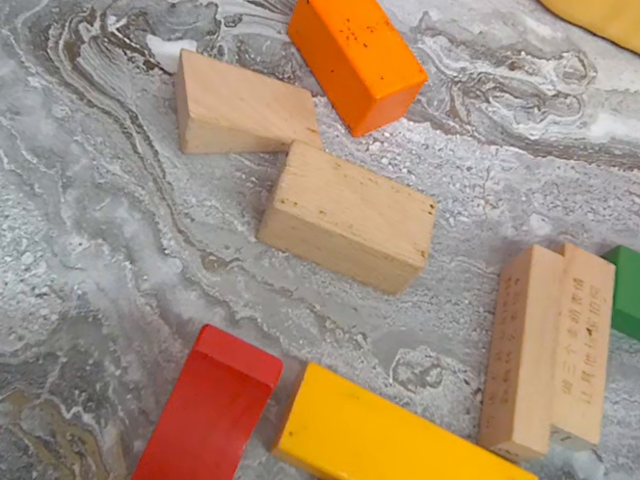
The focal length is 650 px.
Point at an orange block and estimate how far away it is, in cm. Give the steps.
Position in the image: (357, 55)
Edge pixels: (315, 75), (392, 25)
Apparent span = √((392 − 315)² + (75 − 25)²) = 92 px
Real span ≈ 3.9 cm
Distance from the camera = focal length × real span ÷ apparent span = 650 × 3.9 ÷ 92 = 27.6 cm
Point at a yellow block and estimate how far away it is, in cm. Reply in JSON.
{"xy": [357, 440], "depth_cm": 21.5}
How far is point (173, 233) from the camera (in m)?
0.243
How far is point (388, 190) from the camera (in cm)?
24.3
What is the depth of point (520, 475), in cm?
22.6
